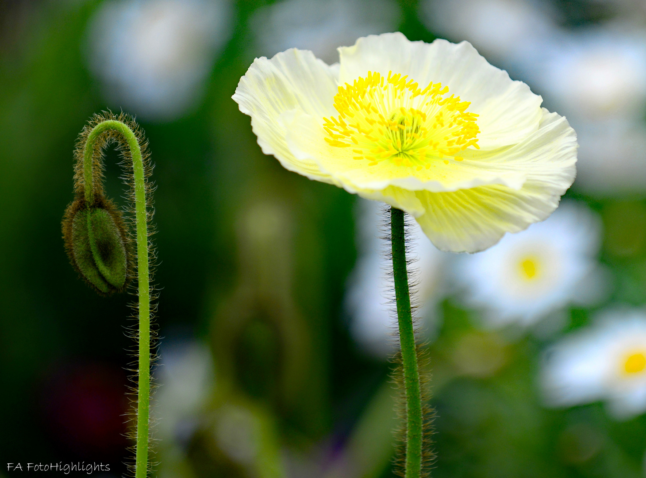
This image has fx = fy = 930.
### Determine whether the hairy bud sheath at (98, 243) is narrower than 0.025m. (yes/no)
yes

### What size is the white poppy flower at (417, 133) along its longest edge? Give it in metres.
about 0.077m

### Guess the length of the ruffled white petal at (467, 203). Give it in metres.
about 0.058m

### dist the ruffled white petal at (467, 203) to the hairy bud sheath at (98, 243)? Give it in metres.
about 0.079m

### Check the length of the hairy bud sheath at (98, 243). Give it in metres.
about 0.022m

